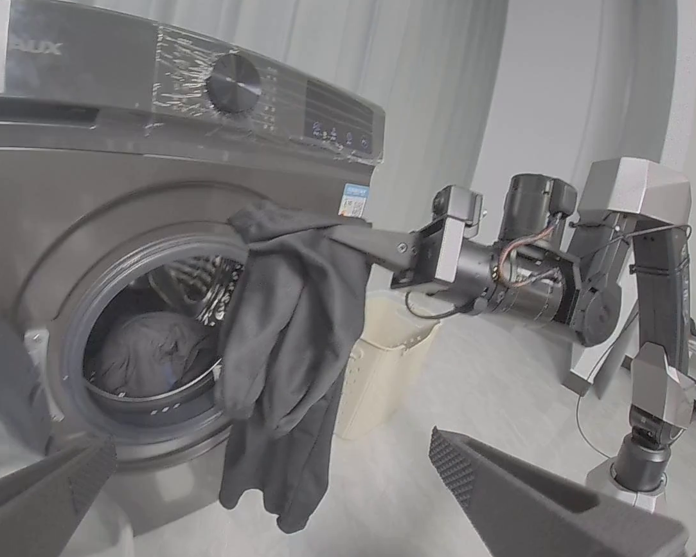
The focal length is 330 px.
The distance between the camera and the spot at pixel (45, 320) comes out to 0.24 metres.
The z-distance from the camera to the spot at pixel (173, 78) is 0.24 metres.
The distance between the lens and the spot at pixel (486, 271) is 0.26 metres.
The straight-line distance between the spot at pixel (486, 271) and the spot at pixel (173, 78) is 0.32 metres.
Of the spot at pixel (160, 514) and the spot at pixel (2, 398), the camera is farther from the spot at pixel (160, 514).
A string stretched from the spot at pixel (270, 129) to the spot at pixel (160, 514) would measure 0.70 metres.
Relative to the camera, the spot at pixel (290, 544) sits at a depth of 0.60 metres.
